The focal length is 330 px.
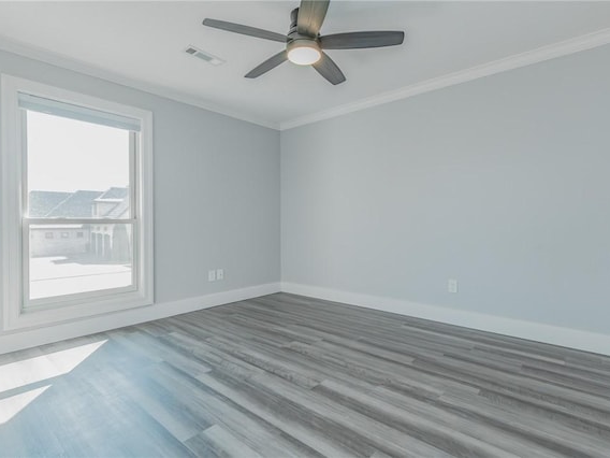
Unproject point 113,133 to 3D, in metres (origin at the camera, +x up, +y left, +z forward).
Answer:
(0.97, 1.96, 3.41)

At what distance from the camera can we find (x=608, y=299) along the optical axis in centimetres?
251

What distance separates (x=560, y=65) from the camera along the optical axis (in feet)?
8.84

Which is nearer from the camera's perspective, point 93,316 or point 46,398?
point 46,398

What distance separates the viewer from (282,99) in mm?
3893

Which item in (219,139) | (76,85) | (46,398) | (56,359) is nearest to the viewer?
(46,398)

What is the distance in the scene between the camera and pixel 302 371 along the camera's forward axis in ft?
7.54

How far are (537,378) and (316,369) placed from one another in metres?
1.49

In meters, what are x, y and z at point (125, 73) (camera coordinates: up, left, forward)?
(1.52, 1.76, 3.26)

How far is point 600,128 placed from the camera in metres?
2.53

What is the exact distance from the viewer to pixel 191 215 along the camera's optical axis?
155 inches

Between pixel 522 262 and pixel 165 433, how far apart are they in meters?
3.00

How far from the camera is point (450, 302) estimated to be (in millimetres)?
3314

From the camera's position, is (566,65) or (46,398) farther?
(566,65)

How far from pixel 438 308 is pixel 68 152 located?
3930 millimetres

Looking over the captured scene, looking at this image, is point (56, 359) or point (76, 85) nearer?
point (56, 359)

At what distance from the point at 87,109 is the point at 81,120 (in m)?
0.13

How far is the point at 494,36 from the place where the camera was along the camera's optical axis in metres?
2.56

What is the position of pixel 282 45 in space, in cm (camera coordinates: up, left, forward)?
(153, 18, 274)

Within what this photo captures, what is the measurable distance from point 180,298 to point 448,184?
3.21 metres

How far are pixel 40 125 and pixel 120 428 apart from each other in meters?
2.68

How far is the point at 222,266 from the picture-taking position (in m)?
4.24

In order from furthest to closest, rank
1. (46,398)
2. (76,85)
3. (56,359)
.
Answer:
(76,85) → (56,359) → (46,398)
